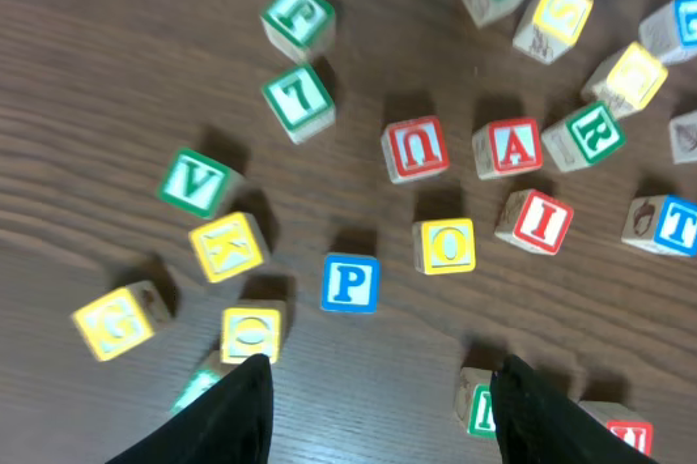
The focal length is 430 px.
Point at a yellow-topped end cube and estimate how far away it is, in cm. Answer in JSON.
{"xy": [253, 322], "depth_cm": 22.7}
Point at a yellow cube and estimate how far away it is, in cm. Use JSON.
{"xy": [229, 246], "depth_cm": 22.6}
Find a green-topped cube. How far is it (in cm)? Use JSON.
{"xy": [296, 96], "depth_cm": 23.0}
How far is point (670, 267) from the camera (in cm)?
28.6
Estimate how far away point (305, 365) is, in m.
0.260
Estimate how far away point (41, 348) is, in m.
0.244
